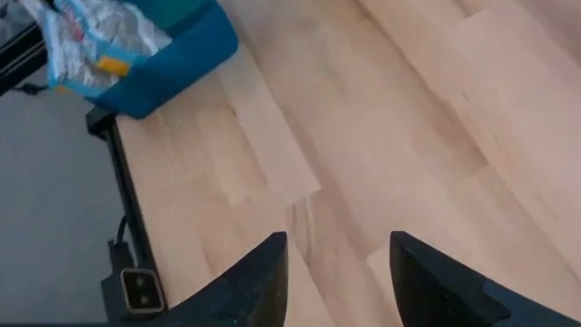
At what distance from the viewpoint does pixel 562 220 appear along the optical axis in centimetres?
27.7

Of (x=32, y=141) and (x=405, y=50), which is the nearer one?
(x=405, y=50)

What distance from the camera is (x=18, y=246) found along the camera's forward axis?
1.642m

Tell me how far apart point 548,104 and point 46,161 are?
2.000 m

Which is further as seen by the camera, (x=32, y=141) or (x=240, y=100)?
(x=32, y=141)

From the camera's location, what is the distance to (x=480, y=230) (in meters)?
0.296

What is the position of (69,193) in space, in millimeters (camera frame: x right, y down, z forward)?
(-960, 134, 1648)

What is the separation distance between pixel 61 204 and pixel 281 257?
185.0 centimetres

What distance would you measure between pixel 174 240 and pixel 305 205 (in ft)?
0.496

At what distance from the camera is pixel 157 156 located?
0.451 metres

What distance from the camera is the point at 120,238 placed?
400mm

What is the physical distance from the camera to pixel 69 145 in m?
1.757

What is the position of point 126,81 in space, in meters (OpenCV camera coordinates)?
(-0.181, -0.090, 0.424)

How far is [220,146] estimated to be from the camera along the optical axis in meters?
0.423

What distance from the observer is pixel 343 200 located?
0.349 m

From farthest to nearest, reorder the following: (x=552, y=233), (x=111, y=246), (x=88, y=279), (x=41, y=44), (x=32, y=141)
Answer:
1. (x=32, y=141)
2. (x=88, y=279)
3. (x=41, y=44)
4. (x=111, y=246)
5. (x=552, y=233)

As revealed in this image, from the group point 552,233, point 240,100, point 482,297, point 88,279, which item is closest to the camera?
point 482,297

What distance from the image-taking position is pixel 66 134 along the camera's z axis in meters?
1.794

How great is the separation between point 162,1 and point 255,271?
50.6cm

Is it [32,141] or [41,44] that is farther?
[32,141]

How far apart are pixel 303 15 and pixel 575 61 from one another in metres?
0.282

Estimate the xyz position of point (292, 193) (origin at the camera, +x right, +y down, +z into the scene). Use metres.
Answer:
(0.002, 0.031, 0.370)

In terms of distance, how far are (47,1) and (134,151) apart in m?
0.244
